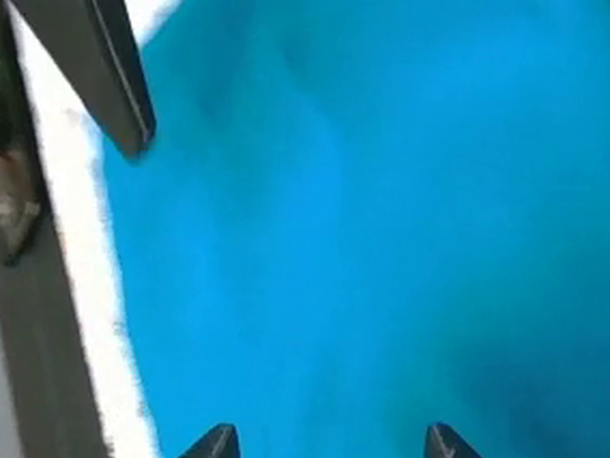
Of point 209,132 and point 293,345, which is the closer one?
point 293,345

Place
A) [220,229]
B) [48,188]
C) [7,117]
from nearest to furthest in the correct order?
[220,229]
[48,188]
[7,117]

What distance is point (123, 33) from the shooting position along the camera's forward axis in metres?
0.18

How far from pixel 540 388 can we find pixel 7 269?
1.323 feet

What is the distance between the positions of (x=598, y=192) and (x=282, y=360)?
9.7 centimetres

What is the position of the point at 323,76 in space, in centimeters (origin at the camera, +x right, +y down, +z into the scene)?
(0.5, -3.7, 21.3)

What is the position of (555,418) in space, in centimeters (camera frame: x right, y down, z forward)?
(4.9, 3.7, 16.1)

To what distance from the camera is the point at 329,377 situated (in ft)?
0.68

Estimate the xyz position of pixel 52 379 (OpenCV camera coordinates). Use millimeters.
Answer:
(-133, 80, 443)

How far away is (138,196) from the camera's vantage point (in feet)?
0.89

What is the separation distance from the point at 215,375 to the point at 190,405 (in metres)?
0.02

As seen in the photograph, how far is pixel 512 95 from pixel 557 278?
0.125 feet

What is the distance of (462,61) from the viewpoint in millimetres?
182

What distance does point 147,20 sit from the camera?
351 mm

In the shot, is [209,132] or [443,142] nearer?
[443,142]

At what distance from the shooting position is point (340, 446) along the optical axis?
205 millimetres

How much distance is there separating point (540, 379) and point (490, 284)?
22 millimetres

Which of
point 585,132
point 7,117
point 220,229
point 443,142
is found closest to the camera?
point 585,132

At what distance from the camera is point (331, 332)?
206 mm

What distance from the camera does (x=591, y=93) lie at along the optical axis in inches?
6.38

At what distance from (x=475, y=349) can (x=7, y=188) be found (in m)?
0.37

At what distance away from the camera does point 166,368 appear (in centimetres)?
25.7

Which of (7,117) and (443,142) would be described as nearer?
(443,142)
